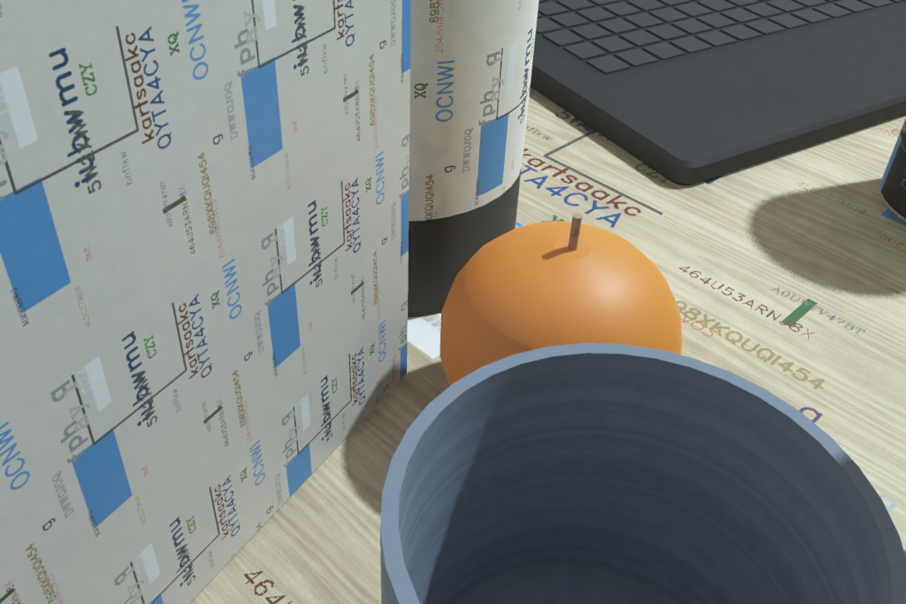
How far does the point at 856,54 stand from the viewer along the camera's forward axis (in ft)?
1.561

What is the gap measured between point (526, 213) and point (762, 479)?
0.650ft

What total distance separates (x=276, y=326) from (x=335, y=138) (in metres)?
0.046

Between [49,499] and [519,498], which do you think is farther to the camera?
[519,498]

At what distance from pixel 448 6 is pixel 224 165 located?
0.322ft

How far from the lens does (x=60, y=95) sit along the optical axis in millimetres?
134

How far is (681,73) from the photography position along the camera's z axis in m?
0.448

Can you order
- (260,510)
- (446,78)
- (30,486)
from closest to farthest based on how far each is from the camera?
(30,486), (260,510), (446,78)

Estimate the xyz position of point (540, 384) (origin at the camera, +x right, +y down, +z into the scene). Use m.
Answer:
(0.018, 0.017, 0.184)

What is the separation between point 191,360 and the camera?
0.185m

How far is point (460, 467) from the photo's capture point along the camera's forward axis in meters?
0.185

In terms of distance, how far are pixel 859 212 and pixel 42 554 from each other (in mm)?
335

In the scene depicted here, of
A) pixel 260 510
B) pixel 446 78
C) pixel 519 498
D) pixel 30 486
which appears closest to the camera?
pixel 30 486

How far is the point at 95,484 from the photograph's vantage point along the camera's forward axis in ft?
0.564

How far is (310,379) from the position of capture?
0.231 meters

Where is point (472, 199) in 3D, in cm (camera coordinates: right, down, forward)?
(0.6, -3.3, 28.7)

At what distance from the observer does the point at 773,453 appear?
176mm

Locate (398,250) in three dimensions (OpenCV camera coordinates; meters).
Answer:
(-0.015, -0.014, 0.249)

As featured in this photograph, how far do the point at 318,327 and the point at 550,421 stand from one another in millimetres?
67

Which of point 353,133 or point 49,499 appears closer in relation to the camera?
point 49,499

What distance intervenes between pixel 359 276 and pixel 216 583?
0.282 feet

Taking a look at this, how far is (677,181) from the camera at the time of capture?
1.256ft

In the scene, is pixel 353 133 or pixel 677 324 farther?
pixel 677 324
